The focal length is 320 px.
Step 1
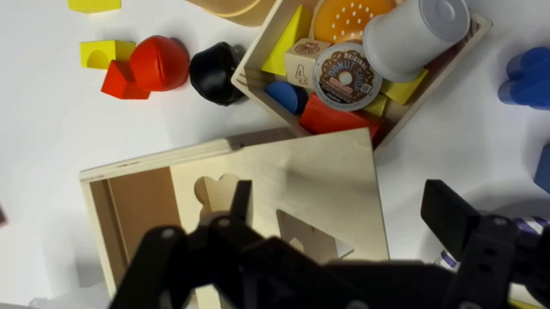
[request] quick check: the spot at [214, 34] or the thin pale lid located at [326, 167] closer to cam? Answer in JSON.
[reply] {"answer": "thin pale lid located at [326, 167]"}
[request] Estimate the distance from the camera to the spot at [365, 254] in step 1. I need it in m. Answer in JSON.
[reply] {"answer_m": 0.167}
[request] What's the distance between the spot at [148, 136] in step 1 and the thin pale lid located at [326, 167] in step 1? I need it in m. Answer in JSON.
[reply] {"answer_m": 0.301}
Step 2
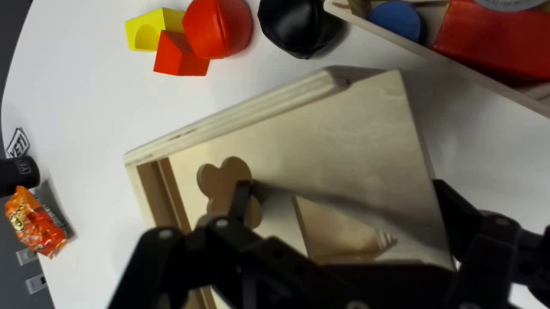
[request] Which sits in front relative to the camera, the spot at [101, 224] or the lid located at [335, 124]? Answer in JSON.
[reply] {"answer": "lid located at [335, 124]"}
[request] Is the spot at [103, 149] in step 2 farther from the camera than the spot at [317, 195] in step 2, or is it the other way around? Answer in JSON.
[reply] {"answer": "spot at [103, 149] in step 2"}
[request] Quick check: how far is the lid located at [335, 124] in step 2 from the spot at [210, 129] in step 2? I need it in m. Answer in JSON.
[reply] {"answer_m": 0.060}
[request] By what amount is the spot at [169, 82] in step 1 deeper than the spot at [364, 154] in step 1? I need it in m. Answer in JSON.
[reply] {"answer_m": 0.180}
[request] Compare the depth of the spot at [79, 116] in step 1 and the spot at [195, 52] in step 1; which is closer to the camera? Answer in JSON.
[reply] {"answer": "spot at [195, 52] in step 1"}
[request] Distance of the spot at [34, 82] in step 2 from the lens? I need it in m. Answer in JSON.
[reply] {"answer_m": 0.516}
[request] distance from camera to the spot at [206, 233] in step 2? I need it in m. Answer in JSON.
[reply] {"answer_m": 0.112}
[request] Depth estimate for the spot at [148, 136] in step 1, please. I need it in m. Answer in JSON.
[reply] {"answer_m": 0.399}
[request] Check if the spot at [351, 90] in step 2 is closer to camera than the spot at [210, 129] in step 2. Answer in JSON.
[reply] {"answer": true}
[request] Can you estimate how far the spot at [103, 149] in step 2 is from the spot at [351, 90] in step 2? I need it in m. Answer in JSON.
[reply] {"answer_m": 0.429}
